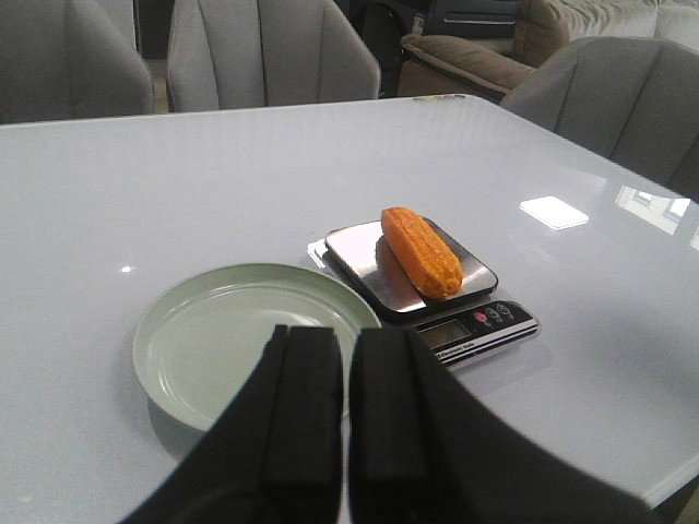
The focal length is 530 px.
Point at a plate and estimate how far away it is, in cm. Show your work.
Position in the image: (176, 300)
Endpoints: (141, 386), (352, 291)
Span in pixels = sqrt((352 - 141)^2 + (386 - 291)^2) = 231 px
True span ≈ 19.4 cm
Distance from the camera = focal length * true span / span in pixels = 530 * 19.4 / 231 = 44.5 cm
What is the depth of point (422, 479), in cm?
7.7
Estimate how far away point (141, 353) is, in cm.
40.8
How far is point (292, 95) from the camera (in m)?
1.261
